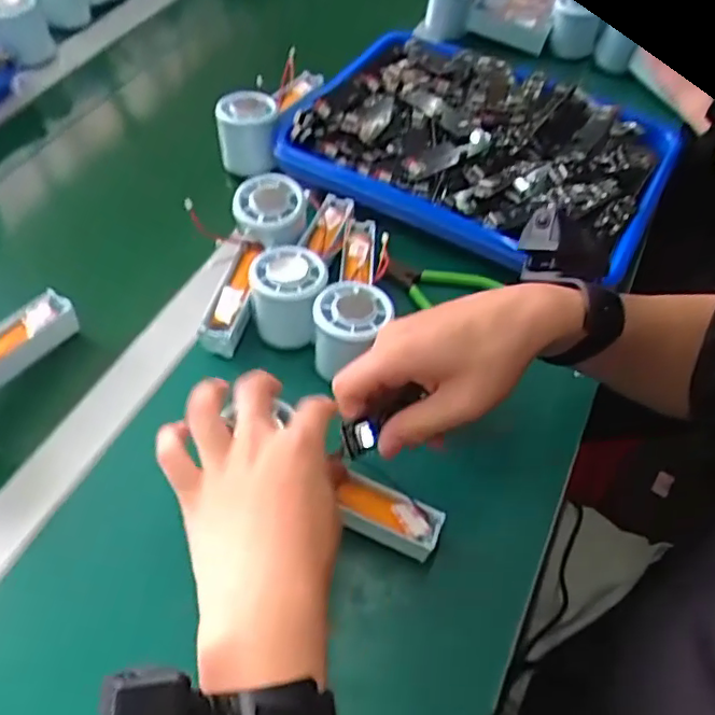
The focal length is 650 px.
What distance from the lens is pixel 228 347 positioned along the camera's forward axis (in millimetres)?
491

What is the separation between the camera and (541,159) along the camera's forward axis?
1.997ft

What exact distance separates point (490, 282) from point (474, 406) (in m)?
0.206

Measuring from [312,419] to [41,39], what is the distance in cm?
62.1

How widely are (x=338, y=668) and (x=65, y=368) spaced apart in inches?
12.50

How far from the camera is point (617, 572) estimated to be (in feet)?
1.792

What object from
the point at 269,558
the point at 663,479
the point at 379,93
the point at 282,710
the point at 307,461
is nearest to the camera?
the point at 282,710

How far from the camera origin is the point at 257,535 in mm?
303

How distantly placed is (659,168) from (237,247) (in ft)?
1.319

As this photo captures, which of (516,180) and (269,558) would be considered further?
(516,180)

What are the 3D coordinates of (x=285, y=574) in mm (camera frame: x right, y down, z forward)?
(-32, 98, 292)

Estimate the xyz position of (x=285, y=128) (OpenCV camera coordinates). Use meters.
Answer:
(-0.067, -0.213, 0.606)

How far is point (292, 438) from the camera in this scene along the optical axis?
341 mm

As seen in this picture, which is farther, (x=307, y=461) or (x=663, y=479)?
(x=663, y=479)

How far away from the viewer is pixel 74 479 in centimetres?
46.6

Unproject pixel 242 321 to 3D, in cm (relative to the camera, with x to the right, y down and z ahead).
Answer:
(-8.8, -2.8, 49.6)

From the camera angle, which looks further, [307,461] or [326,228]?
[326,228]

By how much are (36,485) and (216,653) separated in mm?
235

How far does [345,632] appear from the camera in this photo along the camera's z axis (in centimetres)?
39.5

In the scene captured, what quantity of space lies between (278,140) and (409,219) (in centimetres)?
15.0

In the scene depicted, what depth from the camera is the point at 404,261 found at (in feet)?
1.847

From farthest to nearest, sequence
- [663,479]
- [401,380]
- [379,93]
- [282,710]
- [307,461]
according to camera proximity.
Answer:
[663,479]
[379,93]
[401,380]
[307,461]
[282,710]

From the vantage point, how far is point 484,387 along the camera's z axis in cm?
36.3
